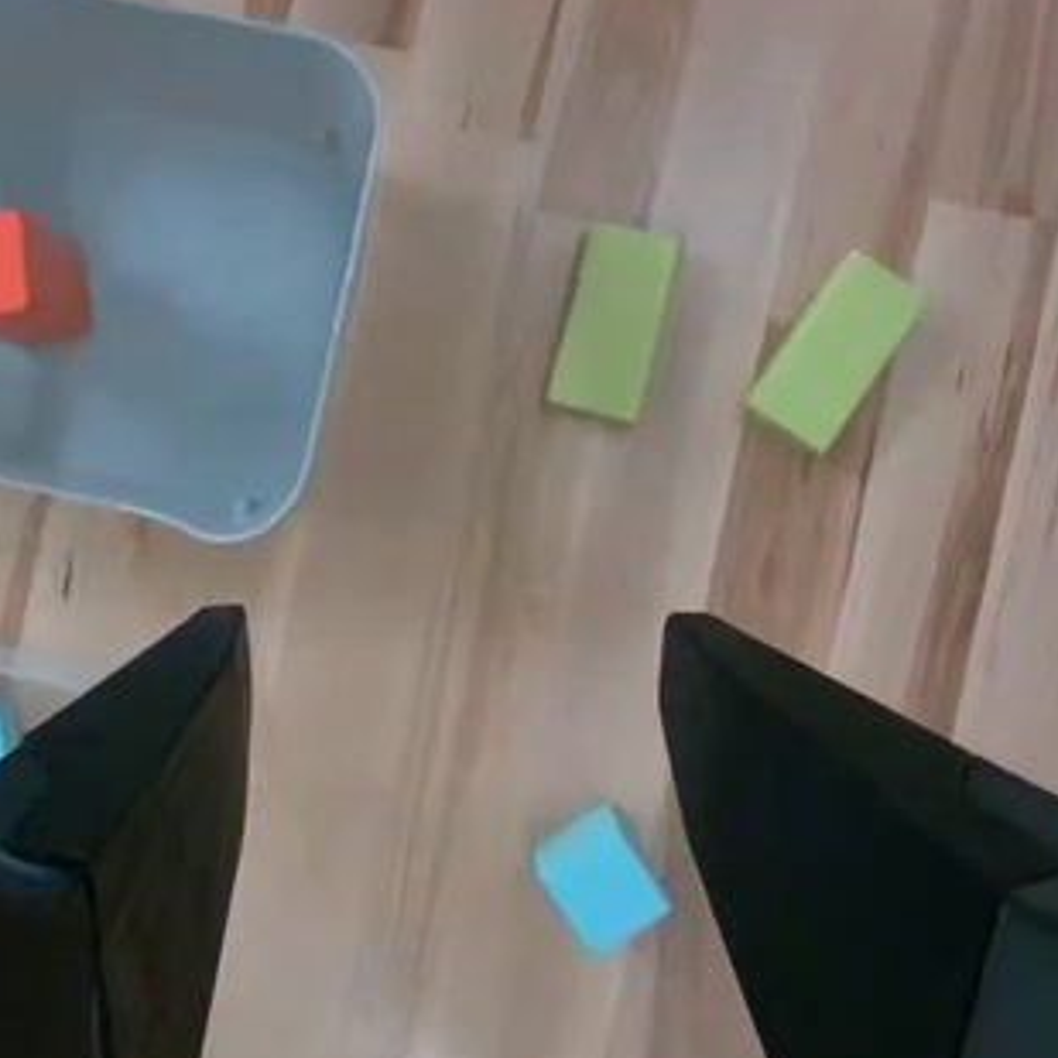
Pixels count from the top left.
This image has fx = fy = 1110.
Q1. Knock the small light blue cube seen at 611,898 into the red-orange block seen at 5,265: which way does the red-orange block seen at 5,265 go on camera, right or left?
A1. left

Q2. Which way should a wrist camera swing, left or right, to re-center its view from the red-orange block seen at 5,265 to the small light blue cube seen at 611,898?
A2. right

